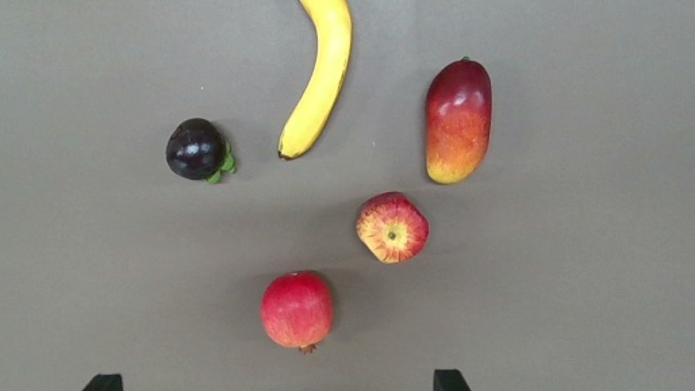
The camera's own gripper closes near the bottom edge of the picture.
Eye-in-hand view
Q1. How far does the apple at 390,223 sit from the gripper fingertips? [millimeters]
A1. 355 millimeters.

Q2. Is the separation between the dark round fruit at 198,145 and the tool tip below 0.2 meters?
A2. Nope.

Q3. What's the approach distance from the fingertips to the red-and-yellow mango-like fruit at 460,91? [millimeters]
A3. 332 millimeters.

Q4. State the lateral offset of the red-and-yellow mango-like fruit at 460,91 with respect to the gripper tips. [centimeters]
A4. Right by 14 centimeters.

